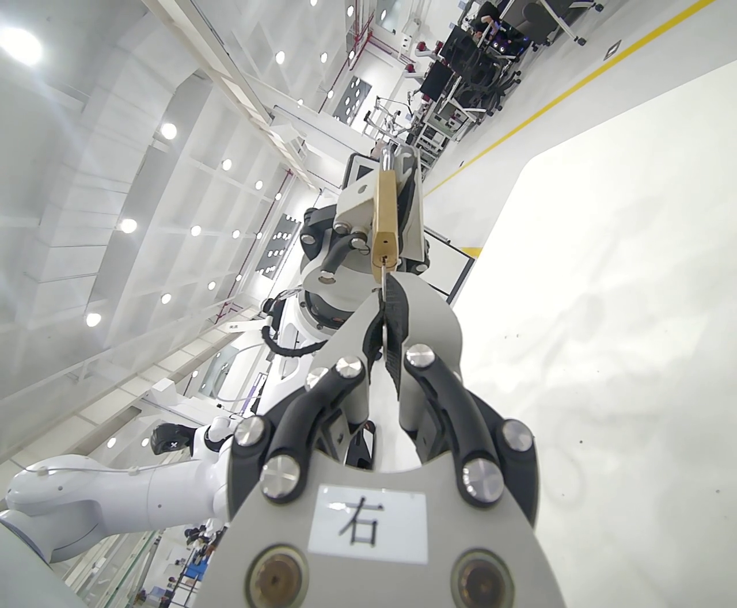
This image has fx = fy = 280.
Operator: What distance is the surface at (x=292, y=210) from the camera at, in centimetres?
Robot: 659cm or so.
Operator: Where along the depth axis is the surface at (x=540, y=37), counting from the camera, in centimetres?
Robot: 280cm.
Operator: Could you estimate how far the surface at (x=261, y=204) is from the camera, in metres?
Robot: Roughly 6.28m.
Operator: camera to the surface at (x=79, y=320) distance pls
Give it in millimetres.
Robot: 3220mm from the camera.
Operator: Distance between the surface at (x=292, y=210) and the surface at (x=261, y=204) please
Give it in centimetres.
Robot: About 73cm, straight-line.
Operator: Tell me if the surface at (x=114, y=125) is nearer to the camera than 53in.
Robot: no
